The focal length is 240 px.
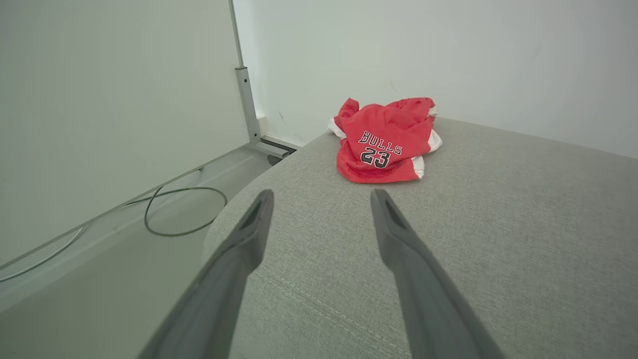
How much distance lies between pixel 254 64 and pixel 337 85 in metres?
0.375

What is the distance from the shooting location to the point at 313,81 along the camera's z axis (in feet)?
2.721

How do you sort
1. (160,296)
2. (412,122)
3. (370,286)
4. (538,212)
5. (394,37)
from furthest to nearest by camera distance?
(394,37)
(160,296)
(412,122)
(538,212)
(370,286)

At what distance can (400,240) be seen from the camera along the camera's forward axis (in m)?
0.078

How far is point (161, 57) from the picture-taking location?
66.2cm

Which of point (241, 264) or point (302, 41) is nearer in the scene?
point (241, 264)

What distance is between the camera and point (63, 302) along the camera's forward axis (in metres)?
0.554

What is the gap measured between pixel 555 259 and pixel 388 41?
64.4 centimetres

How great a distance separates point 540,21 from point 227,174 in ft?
3.433

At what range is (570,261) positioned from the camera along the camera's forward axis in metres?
0.208

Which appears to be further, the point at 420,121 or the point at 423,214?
the point at 420,121

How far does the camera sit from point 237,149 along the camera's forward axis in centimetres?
102.4

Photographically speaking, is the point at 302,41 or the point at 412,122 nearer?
the point at 412,122

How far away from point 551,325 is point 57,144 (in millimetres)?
911

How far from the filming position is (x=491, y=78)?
1.852 feet

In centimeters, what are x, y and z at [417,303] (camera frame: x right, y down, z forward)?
(2.7, 3.1, 6.5)

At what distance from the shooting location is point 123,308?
54.3cm

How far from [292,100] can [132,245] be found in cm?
71.9

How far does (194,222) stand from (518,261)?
0.804m

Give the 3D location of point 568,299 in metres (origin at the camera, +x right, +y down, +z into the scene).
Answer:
(0.207, 0.091, 0.186)

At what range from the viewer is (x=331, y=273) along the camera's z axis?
237 millimetres

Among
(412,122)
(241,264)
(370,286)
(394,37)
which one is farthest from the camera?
(394,37)

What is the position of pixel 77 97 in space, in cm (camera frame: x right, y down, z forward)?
(-57.8, -22.2, 54.5)
